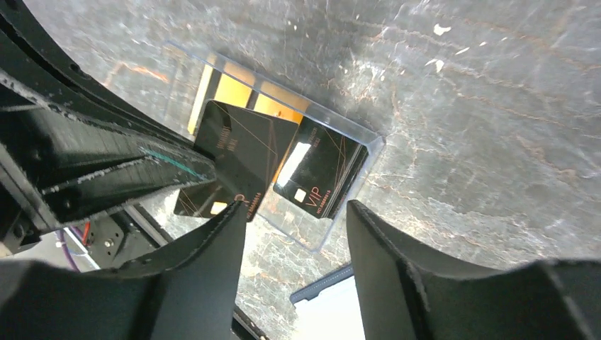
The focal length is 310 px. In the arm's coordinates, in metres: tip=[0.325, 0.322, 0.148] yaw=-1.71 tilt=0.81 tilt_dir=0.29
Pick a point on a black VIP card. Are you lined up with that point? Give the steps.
Black VIP card: at (326, 156)
Where the gripper would land, going straight down: (357, 169)
Error right in the image ≈ -0.026 m
Error up in the image ≈ 0.011 m
Image right, in the arm's axes = (cos(yaw), sin(yaw)) = (cos(-1.71), sin(-1.71)) = (-0.139, -0.990)
Image up, in the arm's axes = (-sin(yaw), cos(yaw)) = (0.990, -0.139)
Move = error right × image right + error up × image up = -0.026 × (-0.139, -0.990) + 0.011 × (0.990, -0.139) = (0.015, 0.024) m
Target = tip + move = (0.325, 0.322) + (0.015, 0.024) = (0.340, 0.346) m
Distance to move = √(0.015² + 0.024²) = 0.028 m
Lined up (within 0.02 m)? 0.028 ≥ 0.02, so no
